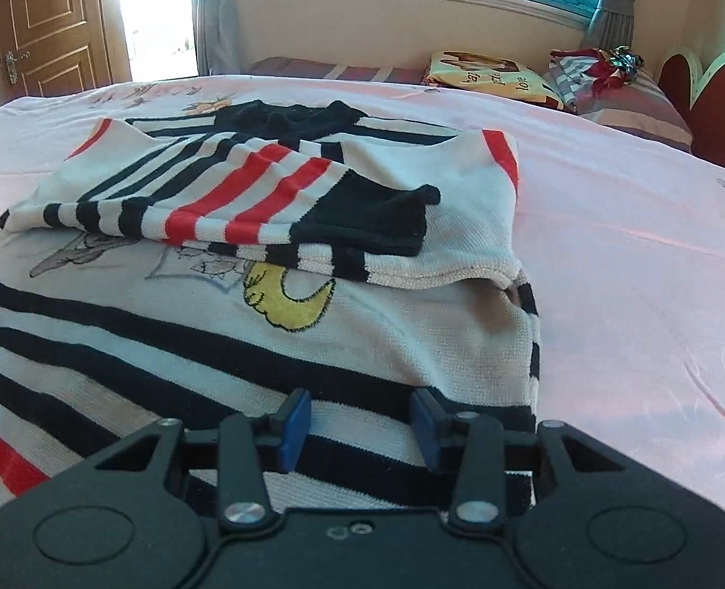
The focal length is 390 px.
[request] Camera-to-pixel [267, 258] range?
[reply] 0.22 m.
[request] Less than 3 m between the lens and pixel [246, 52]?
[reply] Yes.
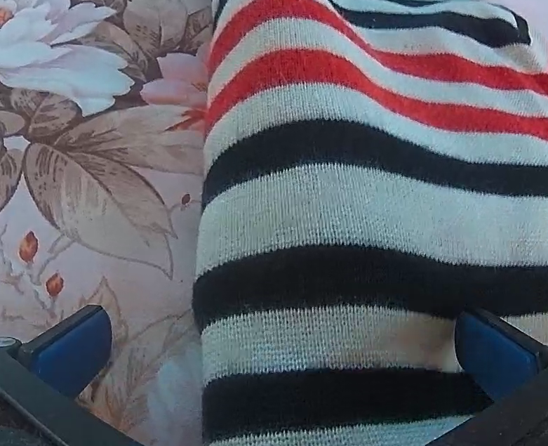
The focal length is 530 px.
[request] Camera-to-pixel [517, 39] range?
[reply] 0.25 m.
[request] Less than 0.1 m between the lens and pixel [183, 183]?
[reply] No.
